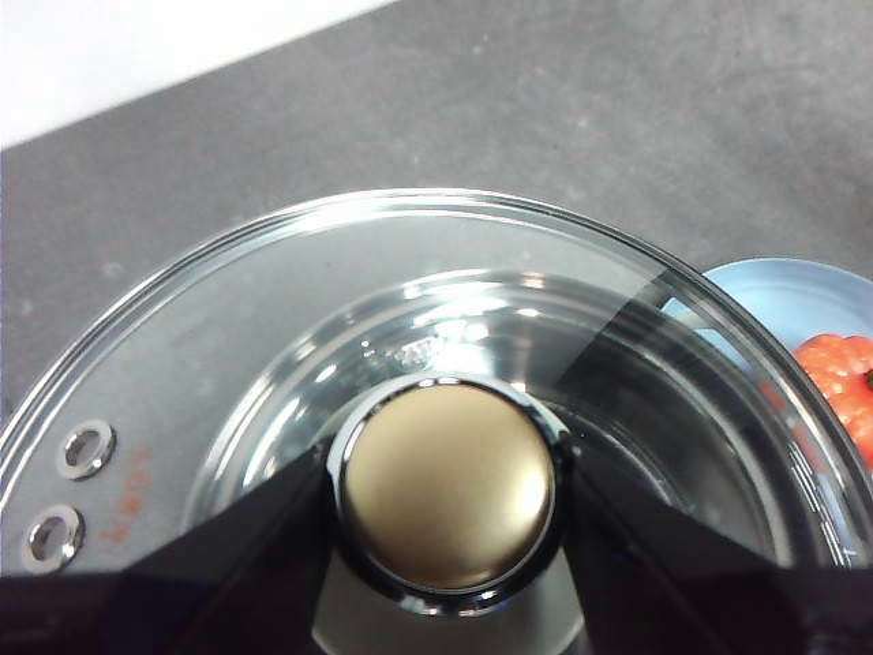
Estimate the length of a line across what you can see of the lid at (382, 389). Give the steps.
Actual span: about 19.8 cm
Edges: (34, 389), (813, 389)
Span in the image = 813 - 34 = 779 px
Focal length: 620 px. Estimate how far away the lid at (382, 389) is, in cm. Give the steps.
Distance from the camera = focal length * actual span / span in the image = 620 * 19.8 / 779 = 15.8 cm
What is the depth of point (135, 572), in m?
0.08
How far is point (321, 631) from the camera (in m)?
0.11
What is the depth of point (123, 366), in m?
0.17
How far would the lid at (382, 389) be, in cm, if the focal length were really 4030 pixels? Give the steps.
Distance from the camera = focal length * actual span / span in the image = 4030 * 19.8 / 779 = 102.4 cm
